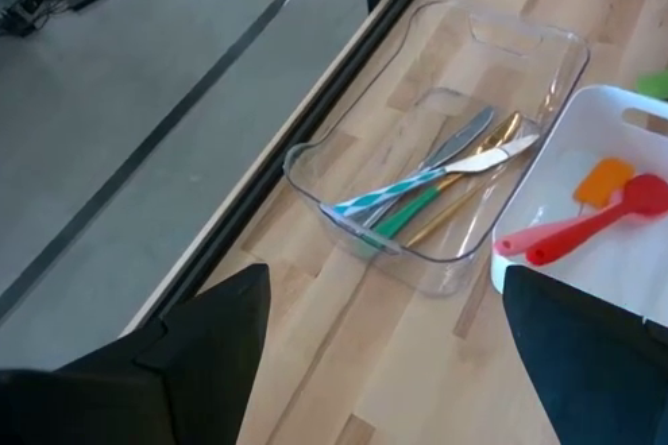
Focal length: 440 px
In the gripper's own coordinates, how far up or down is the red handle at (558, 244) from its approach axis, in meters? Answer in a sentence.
For the arm to point straight at the red handle at (558, 244), its up/down shift in the gripper's own frame is 0.078 m down.
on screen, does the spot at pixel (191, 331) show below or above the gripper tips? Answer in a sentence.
In the photo, the spot at pixel (191, 331) is below the gripper tips.
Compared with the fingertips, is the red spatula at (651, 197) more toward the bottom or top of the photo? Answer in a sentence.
The red spatula at (651, 197) is closer to the top edge than the fingertips.
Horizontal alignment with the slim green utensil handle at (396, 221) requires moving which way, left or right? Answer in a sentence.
Relative to the gripper, the slim green utensil handle at (396, 221) is on the right.
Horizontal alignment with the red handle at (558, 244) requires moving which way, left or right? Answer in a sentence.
Relative to the gripper, the red handle at (558, 244) is on the right.
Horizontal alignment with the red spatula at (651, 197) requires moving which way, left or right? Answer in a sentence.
Relative to the gripper, the red spatula at (651, 197) is on the right.
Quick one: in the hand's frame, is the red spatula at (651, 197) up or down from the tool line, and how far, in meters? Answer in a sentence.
The up/down offset of the red spatula at (651, 197) from the tool axis, in the gripper's own frame, is 0.069 m down.
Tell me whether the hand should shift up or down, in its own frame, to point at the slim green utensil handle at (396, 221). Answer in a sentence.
To aim directly at the slim green utensil handle at (396, 221), the end effector must shift, in its own frame, down.
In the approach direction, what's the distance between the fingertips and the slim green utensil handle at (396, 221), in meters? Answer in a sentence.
The slim green utensil handle at (396, 221) lies ahead of the gripper tips, along the gripper axis, by 0.291 m.
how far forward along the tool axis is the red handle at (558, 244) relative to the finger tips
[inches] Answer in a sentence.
The fingertips would come level with the red handle at (558, 244) after a forward move of 7.5 in.
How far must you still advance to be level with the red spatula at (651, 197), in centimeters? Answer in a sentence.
Along where the gripper points, the separation between its tips and the red spatula at (651, 197) is 26.9 cm.
